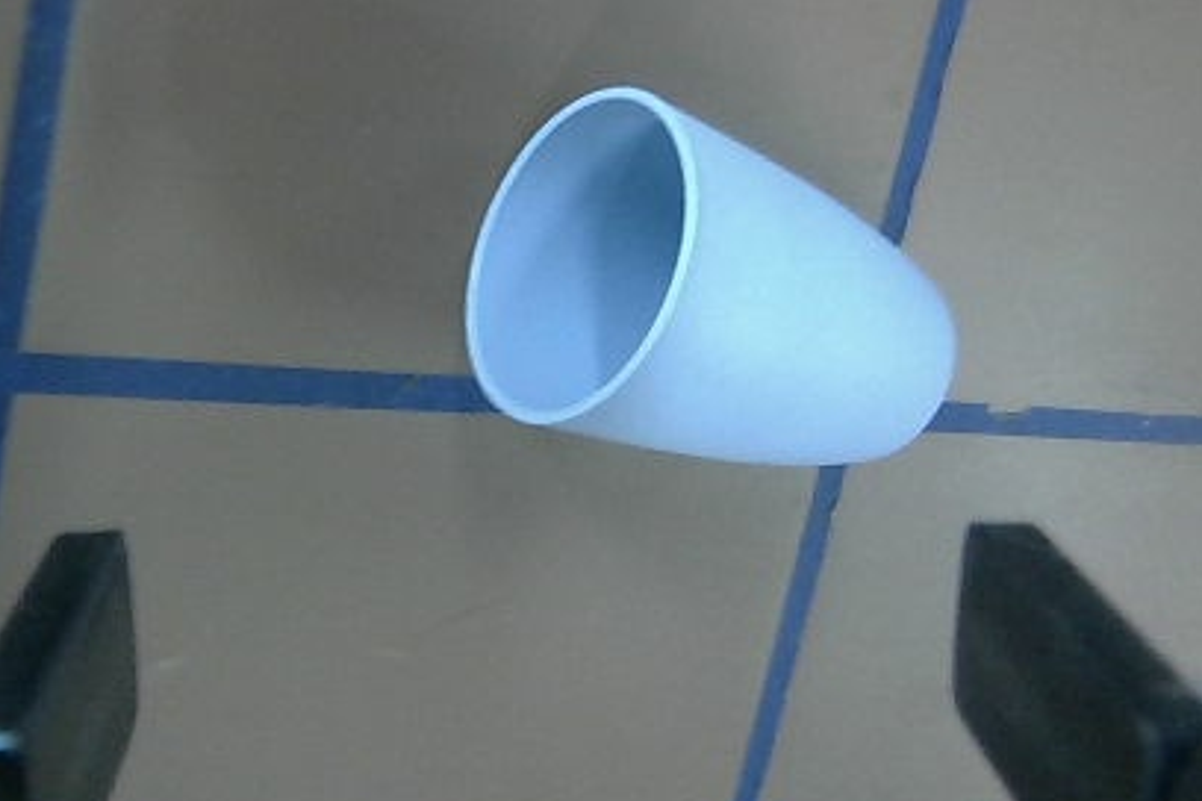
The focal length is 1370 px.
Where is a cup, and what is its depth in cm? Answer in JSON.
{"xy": [676, 298], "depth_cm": 26.6}
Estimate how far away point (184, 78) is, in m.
0.305
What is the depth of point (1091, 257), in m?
0.418
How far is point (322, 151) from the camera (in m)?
0.320
